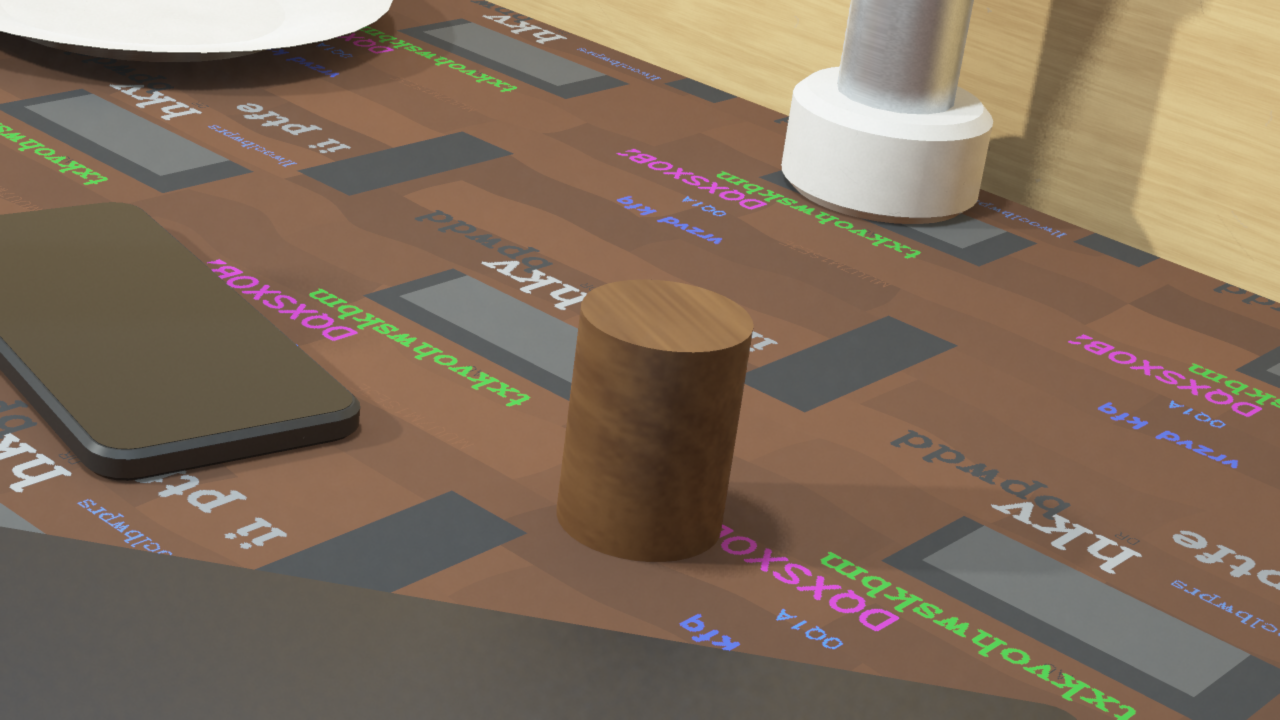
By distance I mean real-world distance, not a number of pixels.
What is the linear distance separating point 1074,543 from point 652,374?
0.410 ft

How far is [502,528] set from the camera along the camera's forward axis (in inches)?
20.09

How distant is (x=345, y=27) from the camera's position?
798 millimetres

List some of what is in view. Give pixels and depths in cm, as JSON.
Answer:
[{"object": "phone", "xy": [150, 349], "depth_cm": 55.4}]

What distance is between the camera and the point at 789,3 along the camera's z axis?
84.2 cm

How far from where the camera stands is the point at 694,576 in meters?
0.50

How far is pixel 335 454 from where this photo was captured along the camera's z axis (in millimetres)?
533

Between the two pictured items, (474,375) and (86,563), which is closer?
(86,563)

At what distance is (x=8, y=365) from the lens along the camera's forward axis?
543 millimetres

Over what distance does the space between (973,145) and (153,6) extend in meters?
0.32

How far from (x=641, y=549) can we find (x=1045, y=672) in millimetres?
95

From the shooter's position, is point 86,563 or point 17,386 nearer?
point 86,563

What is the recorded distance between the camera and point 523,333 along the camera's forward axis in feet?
2.00

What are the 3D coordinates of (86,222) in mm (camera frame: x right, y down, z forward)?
(-158, -39, 623)

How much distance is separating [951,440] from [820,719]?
0.17 meters

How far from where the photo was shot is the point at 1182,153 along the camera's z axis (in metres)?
0.75

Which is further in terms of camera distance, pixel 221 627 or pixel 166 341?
pixel 166 341

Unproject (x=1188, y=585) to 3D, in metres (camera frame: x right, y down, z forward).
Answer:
(0.132, 0.054, 0.526)
